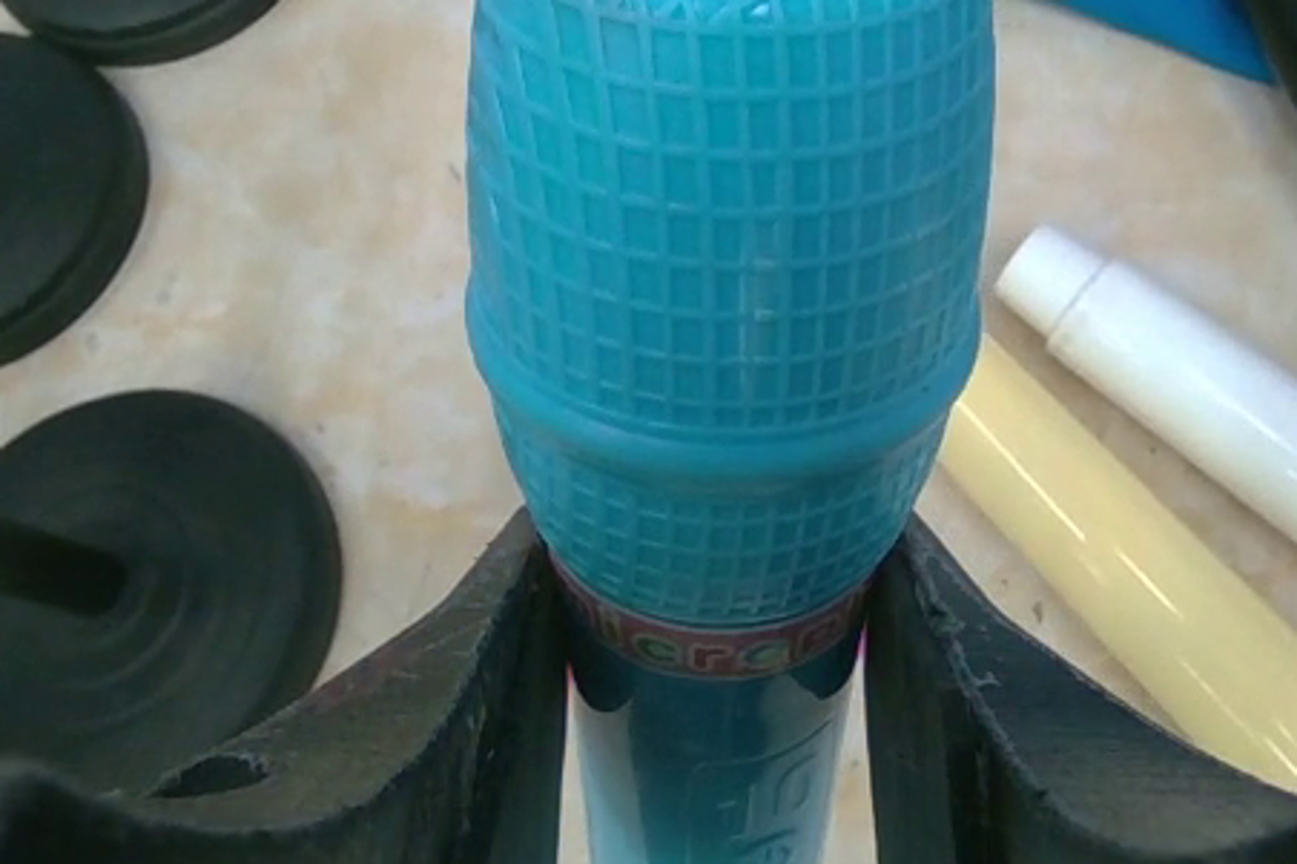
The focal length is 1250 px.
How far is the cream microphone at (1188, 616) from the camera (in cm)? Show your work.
Real size ≈ 3.3 cm
Endpoints: (1134, 676), (1230, 570)
Apparent size = √((1230 - 1134)² + (676 - 570)²) = 143 px
Distance = focal length · real size / apparent size = 1250 · 3.3 / 143 = 28.8 cm
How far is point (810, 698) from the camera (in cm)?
12.7
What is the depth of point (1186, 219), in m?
0.346
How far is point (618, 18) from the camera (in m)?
0.078
